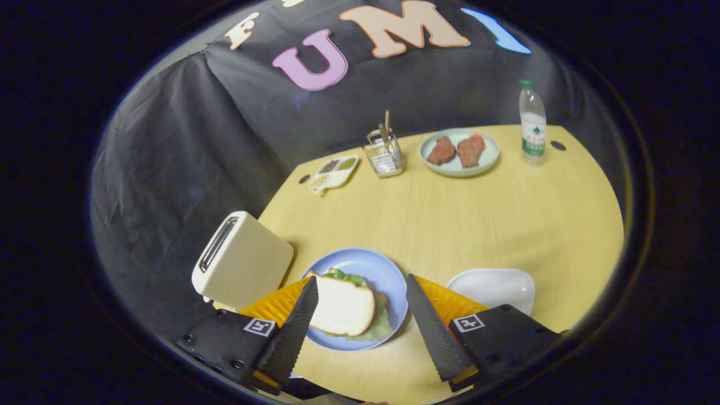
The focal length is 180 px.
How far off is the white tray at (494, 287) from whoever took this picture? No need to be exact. 188 mm.
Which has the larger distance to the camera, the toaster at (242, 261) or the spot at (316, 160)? The spot at (316, 160).
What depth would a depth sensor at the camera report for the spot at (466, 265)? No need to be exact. 238 mm.
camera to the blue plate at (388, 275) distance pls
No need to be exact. 267 mm.
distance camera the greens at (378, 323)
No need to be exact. 212 mm.
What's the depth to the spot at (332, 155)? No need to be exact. 716 mm.
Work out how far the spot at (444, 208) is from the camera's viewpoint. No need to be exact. 327 mm.
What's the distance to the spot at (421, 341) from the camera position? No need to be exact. 179 mm.
